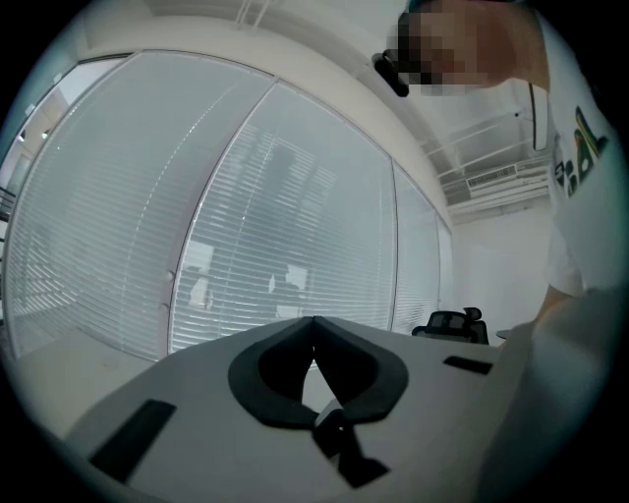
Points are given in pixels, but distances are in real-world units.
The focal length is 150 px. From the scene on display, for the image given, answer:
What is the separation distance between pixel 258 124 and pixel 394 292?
1181 millimetres

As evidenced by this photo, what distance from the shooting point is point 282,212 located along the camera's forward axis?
0.55m

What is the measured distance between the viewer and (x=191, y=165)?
14.95 inches

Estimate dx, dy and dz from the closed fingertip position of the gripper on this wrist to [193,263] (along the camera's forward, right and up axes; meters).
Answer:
(0.264, -0.376, 0.015)

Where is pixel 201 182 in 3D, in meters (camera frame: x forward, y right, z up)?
(0.401, -0.379, 0.232)

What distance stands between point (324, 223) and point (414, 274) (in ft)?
2.92

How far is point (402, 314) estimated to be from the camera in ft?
2.95

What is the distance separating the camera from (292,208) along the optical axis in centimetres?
57.2

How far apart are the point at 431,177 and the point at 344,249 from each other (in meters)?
2.35

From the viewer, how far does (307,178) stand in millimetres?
624

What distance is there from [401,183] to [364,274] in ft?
3.11

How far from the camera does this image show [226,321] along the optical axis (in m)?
0.40

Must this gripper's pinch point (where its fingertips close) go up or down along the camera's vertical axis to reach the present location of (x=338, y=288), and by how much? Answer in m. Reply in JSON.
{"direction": "down", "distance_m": 0.112}

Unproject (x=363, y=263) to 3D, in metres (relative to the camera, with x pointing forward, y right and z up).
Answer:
(0.742, 0.249, -0.065)

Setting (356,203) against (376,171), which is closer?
(356,203)

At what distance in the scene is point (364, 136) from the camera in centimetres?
93.3

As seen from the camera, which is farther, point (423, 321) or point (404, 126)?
point (404, 126)

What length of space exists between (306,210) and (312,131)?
491mm

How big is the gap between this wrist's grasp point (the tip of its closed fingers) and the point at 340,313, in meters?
0.58

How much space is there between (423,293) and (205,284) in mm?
1505

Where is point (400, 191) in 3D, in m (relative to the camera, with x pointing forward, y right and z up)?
(1.077, 0.707, 0.498)

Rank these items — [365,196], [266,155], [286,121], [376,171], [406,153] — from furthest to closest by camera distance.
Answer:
1. [406,153]
2. [376,171]
3. [365,196]
4. [286,121]
5. [266,155]

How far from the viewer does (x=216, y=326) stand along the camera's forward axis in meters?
0.38

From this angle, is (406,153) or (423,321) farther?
(406,153)

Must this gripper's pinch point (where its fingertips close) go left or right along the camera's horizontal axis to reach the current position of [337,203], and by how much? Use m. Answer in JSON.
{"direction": "right", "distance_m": 0.103}

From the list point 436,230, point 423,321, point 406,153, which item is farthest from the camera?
point 436,230

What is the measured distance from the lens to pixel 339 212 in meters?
0.70
